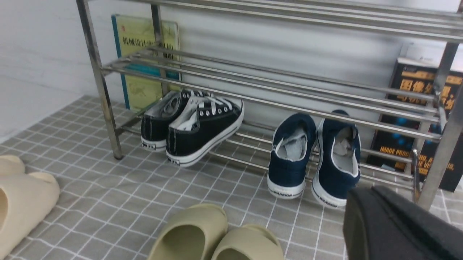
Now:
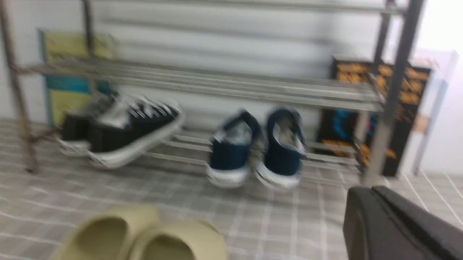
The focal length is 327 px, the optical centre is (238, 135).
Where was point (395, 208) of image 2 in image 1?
on the gripper
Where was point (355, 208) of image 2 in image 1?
on the gripper
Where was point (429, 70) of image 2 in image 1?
out of view
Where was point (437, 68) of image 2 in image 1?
out of view
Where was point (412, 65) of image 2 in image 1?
out of view
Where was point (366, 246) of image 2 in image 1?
on the gripper
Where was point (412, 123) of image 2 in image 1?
out of view
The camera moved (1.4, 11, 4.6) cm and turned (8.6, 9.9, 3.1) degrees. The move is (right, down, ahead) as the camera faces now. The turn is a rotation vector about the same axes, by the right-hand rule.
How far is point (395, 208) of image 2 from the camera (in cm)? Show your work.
In image 1: it moves with the camera, so can't triangulate
Depth by eye ≈ 9.3 cm
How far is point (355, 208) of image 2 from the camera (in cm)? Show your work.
In image 1: it moves with the camera, so can't triangulate
Depth by eye ≈ 9.6 cm
